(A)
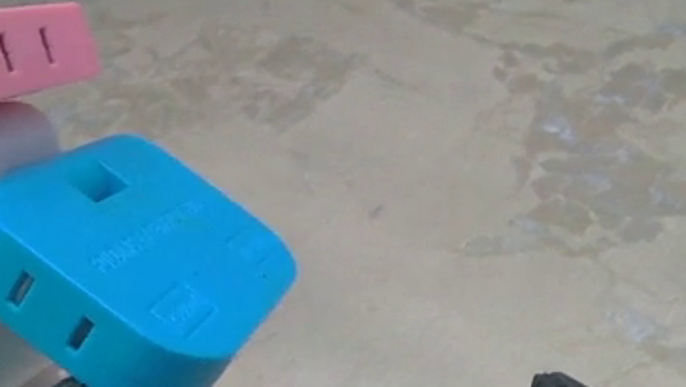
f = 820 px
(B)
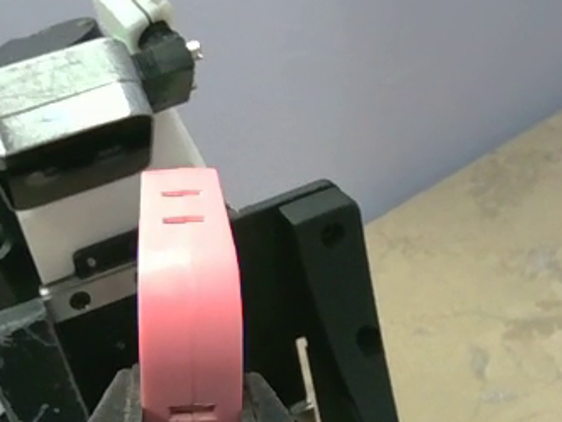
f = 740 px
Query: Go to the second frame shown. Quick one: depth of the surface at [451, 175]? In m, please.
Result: approx. 0.856 metres
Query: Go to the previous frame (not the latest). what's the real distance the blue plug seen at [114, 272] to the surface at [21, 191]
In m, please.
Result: approx. 0.024 metres
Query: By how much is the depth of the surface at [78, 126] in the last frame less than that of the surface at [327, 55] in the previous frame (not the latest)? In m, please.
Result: 0.368 metres
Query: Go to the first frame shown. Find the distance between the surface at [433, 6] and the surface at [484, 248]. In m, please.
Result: approx. 0.218 metres
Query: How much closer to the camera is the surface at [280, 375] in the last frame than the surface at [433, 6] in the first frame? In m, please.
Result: 0.327 metres
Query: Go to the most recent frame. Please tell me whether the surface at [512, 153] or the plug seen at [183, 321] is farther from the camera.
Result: the surface at [512, 153]
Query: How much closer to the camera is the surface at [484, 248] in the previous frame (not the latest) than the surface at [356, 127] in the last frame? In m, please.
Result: 0.422 metres
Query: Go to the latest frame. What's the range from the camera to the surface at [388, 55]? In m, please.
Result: approx. 0.803 metres
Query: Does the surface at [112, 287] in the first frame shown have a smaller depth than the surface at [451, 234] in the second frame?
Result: yes
